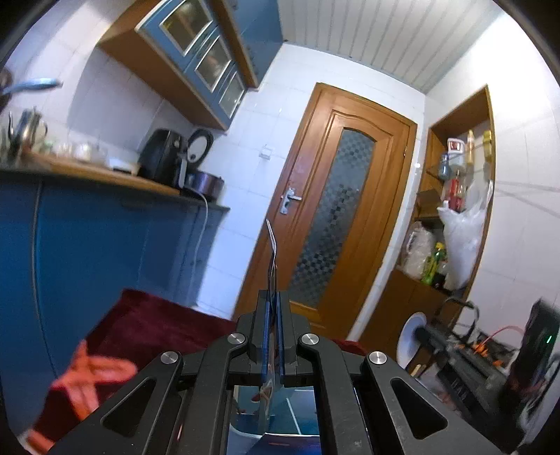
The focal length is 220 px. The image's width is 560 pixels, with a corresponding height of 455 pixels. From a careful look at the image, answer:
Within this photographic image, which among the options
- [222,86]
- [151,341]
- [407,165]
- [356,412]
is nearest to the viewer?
[356,412]

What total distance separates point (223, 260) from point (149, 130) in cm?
101.0

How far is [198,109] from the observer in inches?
42.95

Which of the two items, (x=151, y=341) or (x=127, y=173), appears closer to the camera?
(x=151, y=341)

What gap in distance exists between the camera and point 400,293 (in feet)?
3.439

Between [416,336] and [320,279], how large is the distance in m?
1.278

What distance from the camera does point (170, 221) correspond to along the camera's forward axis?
0.852 m

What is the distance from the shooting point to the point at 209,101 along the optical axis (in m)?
1.019

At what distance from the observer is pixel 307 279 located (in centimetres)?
144.3

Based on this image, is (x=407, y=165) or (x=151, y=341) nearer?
(x=151, y=341)

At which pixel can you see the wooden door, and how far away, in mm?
(336, 210), 1392 mm

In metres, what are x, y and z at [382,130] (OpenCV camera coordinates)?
(0.792, -0.813, 1.313)

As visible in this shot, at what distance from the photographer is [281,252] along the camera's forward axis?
1433 millimetres

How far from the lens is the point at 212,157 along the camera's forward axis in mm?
1452

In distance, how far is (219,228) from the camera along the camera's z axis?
148.5 centimetres

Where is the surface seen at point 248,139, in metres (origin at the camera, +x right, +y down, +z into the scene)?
(-0.192, -0.719, 1.422)

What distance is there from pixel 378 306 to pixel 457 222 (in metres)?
0.845

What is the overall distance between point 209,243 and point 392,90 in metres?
1.907
